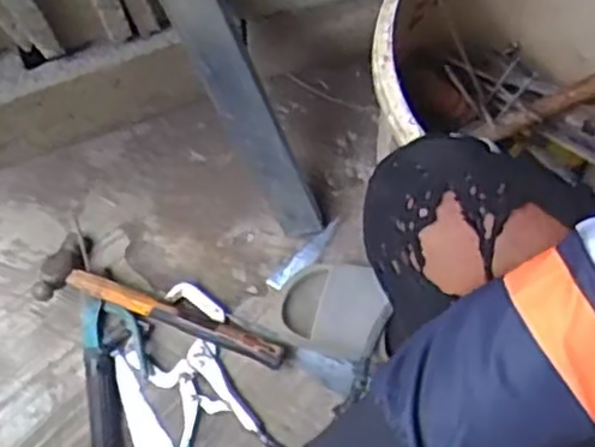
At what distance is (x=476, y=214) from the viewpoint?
1.451ft

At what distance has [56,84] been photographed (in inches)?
34.97

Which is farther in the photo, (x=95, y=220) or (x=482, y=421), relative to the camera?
(x=95, y=220)

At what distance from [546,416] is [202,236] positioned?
27.81 inches

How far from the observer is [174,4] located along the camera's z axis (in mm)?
750

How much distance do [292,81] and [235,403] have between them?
43.5 cm

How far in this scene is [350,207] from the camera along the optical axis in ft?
3.49

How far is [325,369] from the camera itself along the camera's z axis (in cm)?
100.0

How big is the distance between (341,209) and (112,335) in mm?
339

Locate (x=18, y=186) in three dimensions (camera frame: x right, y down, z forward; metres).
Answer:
(-0.370, -0.048, 1.047)

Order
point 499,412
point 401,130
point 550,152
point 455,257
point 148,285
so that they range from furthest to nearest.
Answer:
point 148,285, point 550,152, point 401,130, point 455,257, point 499,412

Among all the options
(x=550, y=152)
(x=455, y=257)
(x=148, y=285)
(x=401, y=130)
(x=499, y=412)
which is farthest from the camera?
(x=148, y=285)

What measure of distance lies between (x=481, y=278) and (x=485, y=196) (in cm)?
4.6

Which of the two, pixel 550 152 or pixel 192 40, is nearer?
pixel 192 40

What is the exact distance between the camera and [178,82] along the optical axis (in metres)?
1.02

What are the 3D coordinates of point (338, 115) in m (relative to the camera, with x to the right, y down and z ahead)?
(0.057, -0.148, 1.097)

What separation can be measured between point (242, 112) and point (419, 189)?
0.44m

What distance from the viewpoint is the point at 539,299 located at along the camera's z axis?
1.237ft

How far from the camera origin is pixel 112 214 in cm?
105.0

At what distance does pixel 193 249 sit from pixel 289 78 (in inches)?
10.42

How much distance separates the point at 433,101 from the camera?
3.201 feet

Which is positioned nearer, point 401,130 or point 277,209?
point 401,130

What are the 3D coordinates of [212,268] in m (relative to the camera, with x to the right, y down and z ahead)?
(-0.111, 0.059, 1.039)
